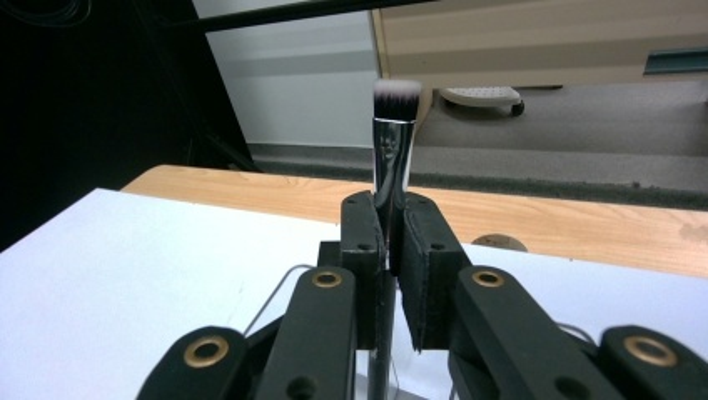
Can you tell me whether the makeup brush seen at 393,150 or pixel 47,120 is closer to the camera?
The makeup brush seen at 393,150
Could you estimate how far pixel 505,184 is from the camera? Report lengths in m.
1.34m
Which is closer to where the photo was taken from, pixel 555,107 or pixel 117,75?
Pixel 117,75
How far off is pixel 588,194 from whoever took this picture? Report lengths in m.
1.22m
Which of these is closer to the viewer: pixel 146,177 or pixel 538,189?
Pixel 146,177
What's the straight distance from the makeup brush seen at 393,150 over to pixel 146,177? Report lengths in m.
0.59m
